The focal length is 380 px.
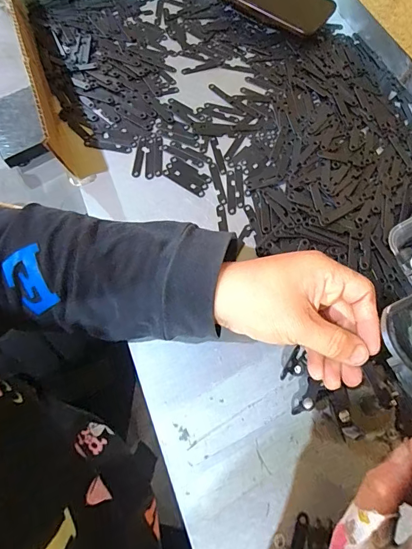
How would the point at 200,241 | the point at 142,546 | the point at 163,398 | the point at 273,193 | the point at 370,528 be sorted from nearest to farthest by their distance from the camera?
1. the point at 370,528
2. the point at 200,241
3. the point at 163,398
4. the point at 273,193
5. the point at 142,546

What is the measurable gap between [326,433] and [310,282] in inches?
4.92

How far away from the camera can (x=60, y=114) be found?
1.393 ft

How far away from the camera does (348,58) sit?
41.7 centimetres

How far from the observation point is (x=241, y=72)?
1.404ft

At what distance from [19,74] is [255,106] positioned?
150.4 cm

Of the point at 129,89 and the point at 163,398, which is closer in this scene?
the point at 163,398

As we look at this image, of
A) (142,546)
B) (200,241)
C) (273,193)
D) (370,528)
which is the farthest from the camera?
(142,546)

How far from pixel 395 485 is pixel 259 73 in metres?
0.42

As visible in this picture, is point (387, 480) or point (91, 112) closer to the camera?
point (387, 480)

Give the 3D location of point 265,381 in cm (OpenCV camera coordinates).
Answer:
(5.0, 8.3, 32.0)

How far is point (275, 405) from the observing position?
31.5cm

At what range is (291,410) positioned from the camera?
311 millimetres

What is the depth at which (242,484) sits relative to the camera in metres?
0.30

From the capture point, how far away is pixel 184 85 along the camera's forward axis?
43.0 centimetres

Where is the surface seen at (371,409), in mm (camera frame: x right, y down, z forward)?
(126, 99, 294)

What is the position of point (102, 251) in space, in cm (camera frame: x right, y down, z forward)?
(-7.3, -2.0, 28.8)

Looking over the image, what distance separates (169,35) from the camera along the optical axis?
45.6 centimetres

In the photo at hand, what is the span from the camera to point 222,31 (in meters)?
0.45

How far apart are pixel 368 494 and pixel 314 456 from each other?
88 mm

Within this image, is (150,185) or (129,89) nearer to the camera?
(150,185)

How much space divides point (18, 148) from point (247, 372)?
1.34 metres

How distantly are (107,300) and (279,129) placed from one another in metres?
0.26
